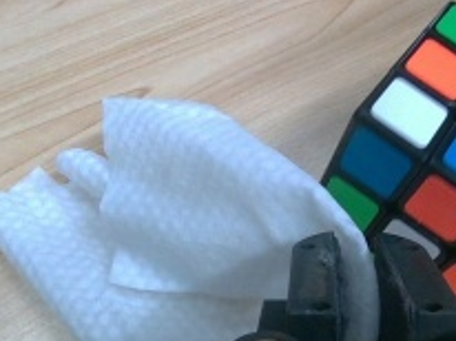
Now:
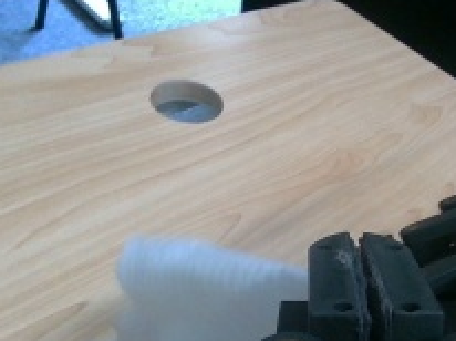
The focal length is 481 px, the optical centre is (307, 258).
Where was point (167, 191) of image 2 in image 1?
out of view
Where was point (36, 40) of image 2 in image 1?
out of view
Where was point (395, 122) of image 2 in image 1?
out of view
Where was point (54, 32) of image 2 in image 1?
out of view
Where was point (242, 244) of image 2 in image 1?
[355, 34]
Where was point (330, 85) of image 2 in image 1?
out of view
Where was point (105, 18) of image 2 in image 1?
out of view
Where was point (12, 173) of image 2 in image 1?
out of view
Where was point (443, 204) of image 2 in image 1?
moved
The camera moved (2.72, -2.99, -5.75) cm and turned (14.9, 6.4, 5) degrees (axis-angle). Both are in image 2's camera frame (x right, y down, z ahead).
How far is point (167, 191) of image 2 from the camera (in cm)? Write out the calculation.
In image 1: out of view, so can't triangulate
Depth by eye ≈ 27.5 cm
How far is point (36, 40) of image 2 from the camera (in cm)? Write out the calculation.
In image 1: out of view, so can't triangulate
Depth by eye ≈ 123.6 cm
